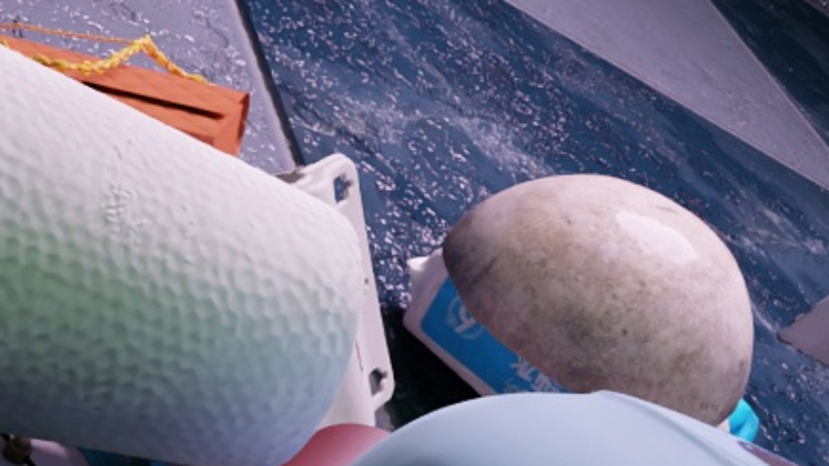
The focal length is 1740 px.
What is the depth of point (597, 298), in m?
0.887
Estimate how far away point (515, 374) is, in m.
0.945
